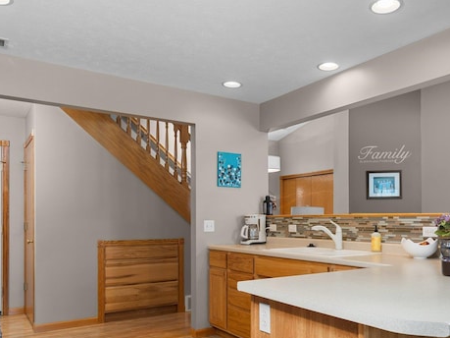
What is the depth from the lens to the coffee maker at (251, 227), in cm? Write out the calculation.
Opposite edges: (253, 214), (253, 244)
True size across the line of sight ≈ 30.9 cm
Apparent size = 244 - 214 = 30 px
Focal length ≈ 410 px
Distance = focal length * true size / apparent size = 410 * 30.9 / 30 = 422.3 cm
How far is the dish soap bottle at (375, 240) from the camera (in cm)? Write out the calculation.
Opposite edges: (376, 225), (376, 252)
True size across the line of sight ≈ 21.5 cm
Apparent size = 252 - 225 = 27 px
Distance = focal length * true size / apparent size = 410 * 21.5 / 27 = 326.5 cm
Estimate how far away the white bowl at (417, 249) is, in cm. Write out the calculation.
Opposite edges: (400, 244), (438, 244)
True size across the line of sight ≈ 25.4 cm
Apparent size = 438 - 400 = 38 px
Distance = focal length * true size / apparent size = 410 * 25.4 / 38 = 274.1 cm
